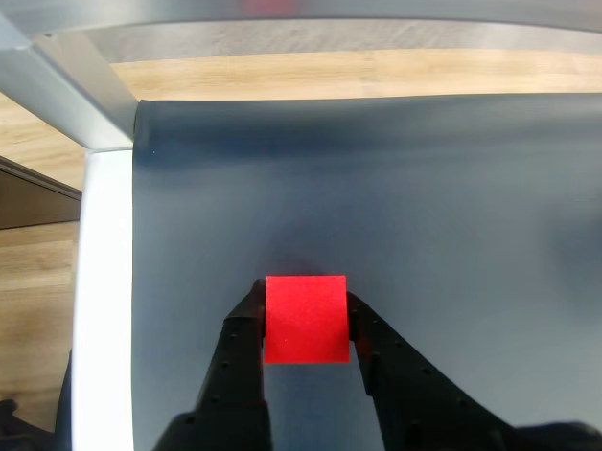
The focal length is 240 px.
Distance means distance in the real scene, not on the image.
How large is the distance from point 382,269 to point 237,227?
0.101 m

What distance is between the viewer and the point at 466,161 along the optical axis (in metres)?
0.175

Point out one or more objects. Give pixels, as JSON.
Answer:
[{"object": "red cube", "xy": [305, 320]}, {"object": "pale wooden floor", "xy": [34, 312]}]

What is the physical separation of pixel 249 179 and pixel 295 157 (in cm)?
3.6

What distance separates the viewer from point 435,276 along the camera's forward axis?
0.159 metres

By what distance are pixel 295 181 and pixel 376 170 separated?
0.058 metres

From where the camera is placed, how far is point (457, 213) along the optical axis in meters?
0.168

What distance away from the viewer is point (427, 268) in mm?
160

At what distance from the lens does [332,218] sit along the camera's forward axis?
0.531ft

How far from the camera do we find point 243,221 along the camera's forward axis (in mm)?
158

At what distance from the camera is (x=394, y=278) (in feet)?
0.516

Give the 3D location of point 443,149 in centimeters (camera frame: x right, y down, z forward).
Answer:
(10.5, -5.6, 17.6)

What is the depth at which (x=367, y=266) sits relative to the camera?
0.158 meters

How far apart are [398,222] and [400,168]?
0.132ft

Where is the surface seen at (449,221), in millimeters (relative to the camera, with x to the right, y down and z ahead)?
(103, -2, 166)
